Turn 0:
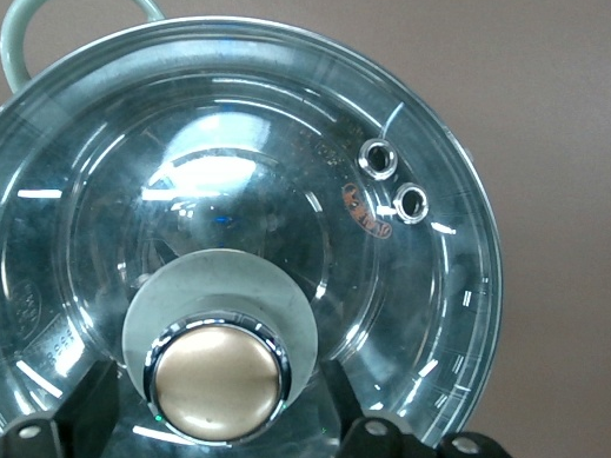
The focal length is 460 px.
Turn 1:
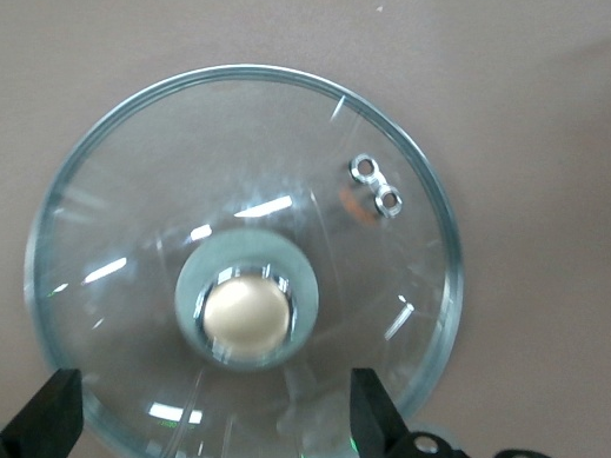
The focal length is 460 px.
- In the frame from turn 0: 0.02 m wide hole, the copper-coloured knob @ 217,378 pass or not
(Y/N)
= N.
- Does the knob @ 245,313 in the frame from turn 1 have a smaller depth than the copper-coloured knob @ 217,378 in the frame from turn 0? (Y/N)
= N.
